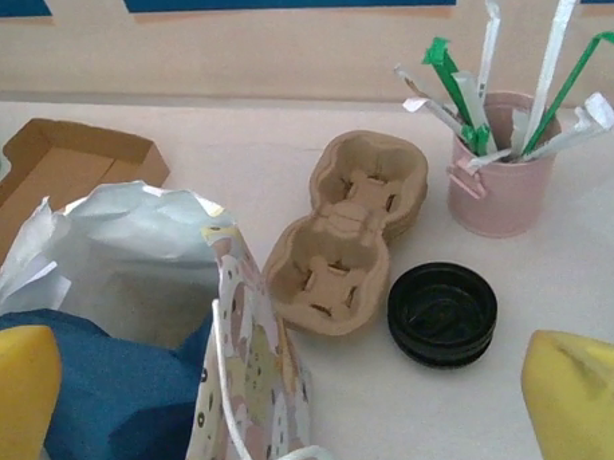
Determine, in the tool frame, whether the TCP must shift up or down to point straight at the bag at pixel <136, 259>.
down

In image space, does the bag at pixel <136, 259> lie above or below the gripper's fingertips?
above

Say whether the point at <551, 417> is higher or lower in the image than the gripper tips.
lower

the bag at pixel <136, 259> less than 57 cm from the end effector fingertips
yes

